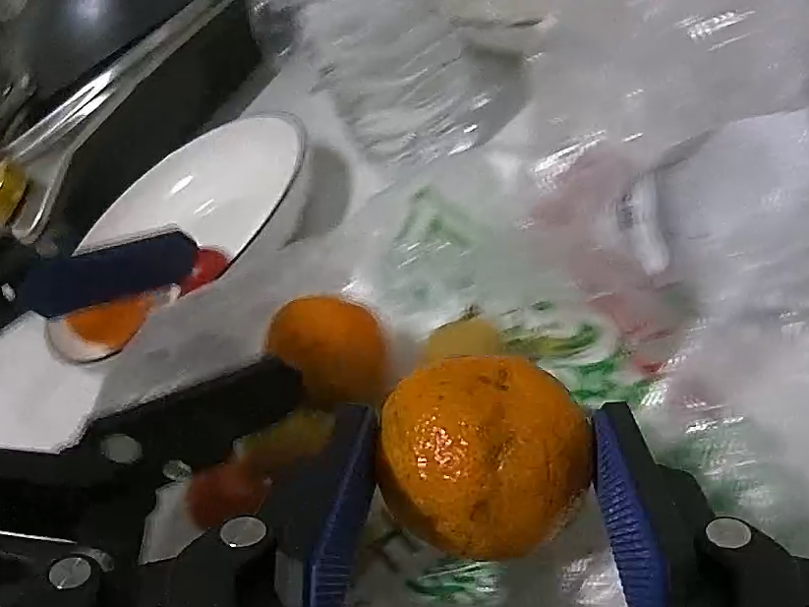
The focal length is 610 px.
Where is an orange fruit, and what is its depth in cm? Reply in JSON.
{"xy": [483, 464], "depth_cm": 10.2}
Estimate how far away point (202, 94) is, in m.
0.441
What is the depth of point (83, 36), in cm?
39.4
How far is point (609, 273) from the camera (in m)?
0.154
